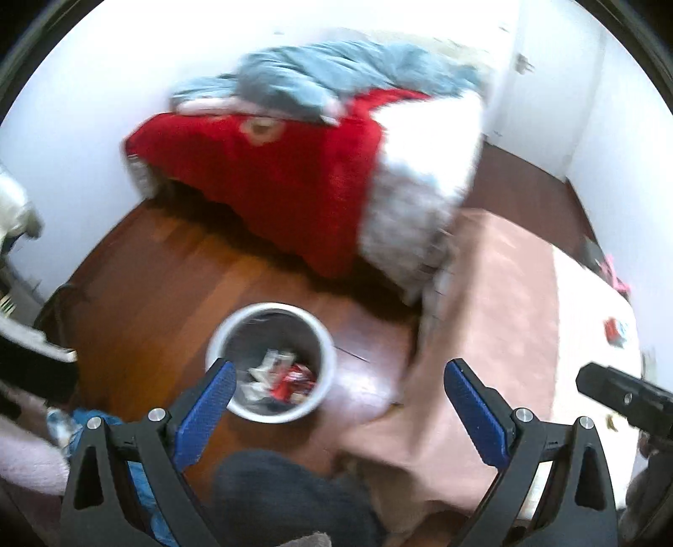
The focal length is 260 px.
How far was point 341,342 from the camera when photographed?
0.74 meters

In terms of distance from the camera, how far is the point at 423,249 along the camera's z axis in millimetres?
575

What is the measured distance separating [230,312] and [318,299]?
0.29 meters

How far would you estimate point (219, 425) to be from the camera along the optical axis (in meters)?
0.58

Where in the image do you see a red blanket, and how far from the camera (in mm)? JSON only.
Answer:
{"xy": [278, 168], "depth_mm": 614}

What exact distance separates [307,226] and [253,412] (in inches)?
19.51

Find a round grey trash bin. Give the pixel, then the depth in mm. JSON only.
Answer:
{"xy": [271, 362], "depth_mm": 563}

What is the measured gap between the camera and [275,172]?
624 millimetres

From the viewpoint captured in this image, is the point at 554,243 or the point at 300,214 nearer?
the point at 300,214

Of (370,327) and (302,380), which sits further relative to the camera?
(370,327)

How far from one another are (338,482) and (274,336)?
0.39 meters

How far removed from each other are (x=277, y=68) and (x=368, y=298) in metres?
0.73

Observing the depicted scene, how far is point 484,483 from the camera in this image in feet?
0.65

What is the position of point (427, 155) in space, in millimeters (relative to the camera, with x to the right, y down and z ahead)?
(199, -290, 500)

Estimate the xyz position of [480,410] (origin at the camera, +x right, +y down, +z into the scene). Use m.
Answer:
(0.051, 0.045, 0.075)

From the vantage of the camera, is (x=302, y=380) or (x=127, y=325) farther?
(x=127, y=325)

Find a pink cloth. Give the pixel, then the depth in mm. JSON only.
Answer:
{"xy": [484, 320], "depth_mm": 331}

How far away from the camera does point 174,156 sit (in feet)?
2.60

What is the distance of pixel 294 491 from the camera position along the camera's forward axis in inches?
7.64

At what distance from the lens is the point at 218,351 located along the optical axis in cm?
44.8
